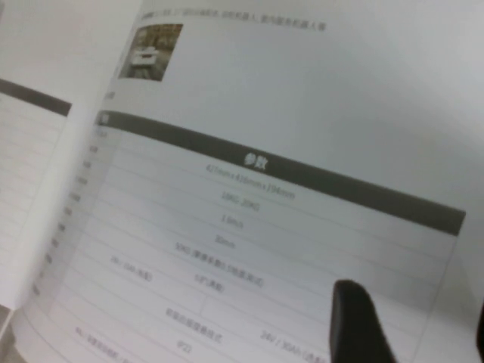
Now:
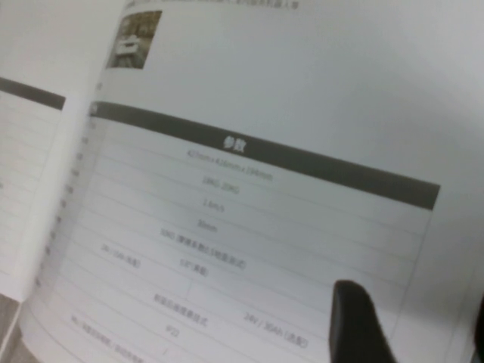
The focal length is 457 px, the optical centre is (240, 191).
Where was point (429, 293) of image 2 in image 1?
[452, 317]
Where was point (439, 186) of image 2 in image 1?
[464, 212]
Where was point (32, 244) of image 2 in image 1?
[28, 252]
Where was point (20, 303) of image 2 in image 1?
[12, 311]
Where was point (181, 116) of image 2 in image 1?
[200, 131]
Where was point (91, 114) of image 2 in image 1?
[100, 123]
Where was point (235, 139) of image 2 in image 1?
[257, 156]
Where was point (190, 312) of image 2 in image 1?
[203, 328]
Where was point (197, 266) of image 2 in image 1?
[212, 282]
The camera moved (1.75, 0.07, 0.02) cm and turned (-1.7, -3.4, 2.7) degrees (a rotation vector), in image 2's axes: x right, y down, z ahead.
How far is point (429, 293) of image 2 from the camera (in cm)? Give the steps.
Same point in image 1: (452, 317)
Lens distortion: small
Corrected for the turn = (452, 317) rotated by (1.7, 3.4, -2.7) degrees = (490, 295)
Shift in x = 490 - 429 = 61 px
Pixels from centre = 490 - 240 = 250 px
Depth = (focal length · move right - pixels from centre · move ahead) / shift = (457 · 1.75 - 250 · 0.02) / 61 = (799.75 - 5) / 61 = 794.75 / 61 = 13.0 cm
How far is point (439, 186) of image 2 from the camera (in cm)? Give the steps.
Same point in image 1: (464, 212)
Lens distortion: small
Corrected for the turn = (464, 212) rotated by (1.7, 3.4, -2.7) degrees = (499, 187)
Shift in x = 499 - 439 = 60 px
Pixels from centre = 499 - 240 = 259 px
Depth = (focal length · move right - pixels from centre · move ahead) / shift = (457 · 1.75 - 259 · 0.02) / 60 = (799.75 - 5.18) / 60 = 794.57 / 60 = 13.2 cm
